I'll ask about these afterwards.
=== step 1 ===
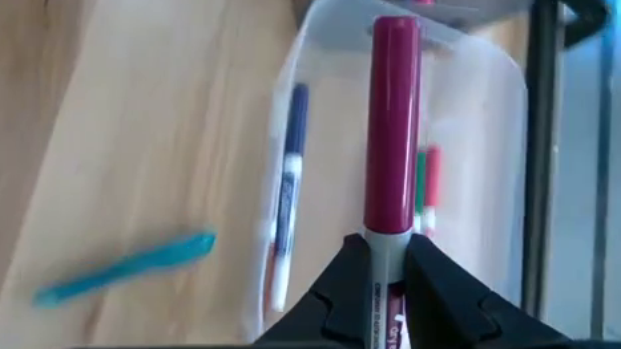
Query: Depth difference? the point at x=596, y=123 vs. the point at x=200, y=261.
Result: 168.2 cm.
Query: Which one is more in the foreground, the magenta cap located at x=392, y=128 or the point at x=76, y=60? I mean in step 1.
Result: The magenta cap located at x=392, y=128.
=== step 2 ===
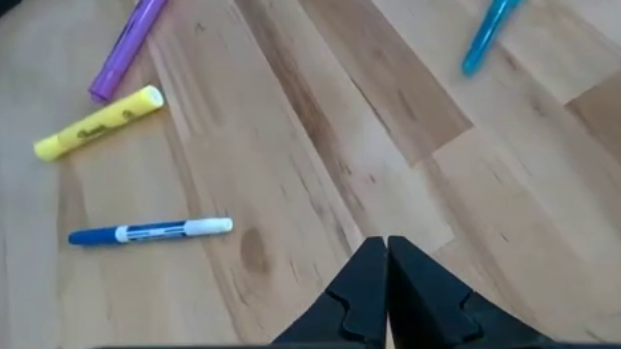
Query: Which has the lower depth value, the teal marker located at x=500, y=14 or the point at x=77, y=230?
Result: The teal marker located at x=500, y=14.
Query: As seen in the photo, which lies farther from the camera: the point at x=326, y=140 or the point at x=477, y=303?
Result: The point at x=326, y=140.
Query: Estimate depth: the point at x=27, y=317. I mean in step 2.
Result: 33.1 cm.
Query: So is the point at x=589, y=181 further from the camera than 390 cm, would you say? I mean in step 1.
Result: No.
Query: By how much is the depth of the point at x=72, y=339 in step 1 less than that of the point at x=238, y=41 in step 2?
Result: 13.0 cm.
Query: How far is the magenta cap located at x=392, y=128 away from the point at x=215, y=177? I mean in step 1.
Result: 18.2 cm.
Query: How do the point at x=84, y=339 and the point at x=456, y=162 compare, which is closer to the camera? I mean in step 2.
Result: The point at x=456, y=162.
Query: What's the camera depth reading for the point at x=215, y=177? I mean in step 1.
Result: 25.8 cm.
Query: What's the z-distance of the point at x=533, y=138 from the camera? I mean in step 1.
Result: 34.3 cm.
